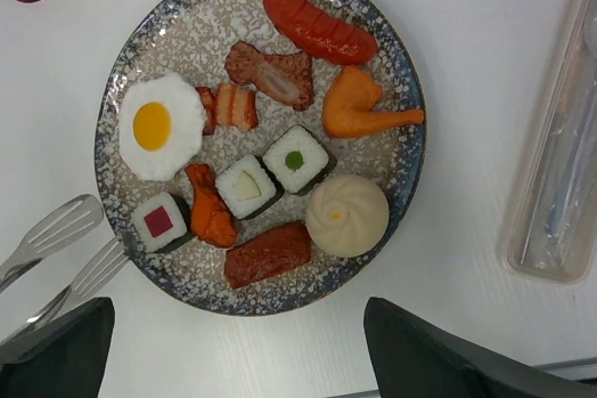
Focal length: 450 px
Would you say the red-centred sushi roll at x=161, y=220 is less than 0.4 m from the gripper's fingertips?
Yep.

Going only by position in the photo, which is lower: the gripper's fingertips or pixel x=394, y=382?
Pixel x=394, y=382.

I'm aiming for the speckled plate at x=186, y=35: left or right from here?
Left.

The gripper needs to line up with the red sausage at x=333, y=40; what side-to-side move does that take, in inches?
2.6 in to the right.

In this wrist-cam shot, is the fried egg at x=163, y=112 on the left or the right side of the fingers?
Left.

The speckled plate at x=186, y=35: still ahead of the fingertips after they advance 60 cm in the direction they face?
Nope.

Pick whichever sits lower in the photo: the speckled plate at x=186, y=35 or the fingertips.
The fingertips.

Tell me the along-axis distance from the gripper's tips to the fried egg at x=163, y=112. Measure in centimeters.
23.8 cm.

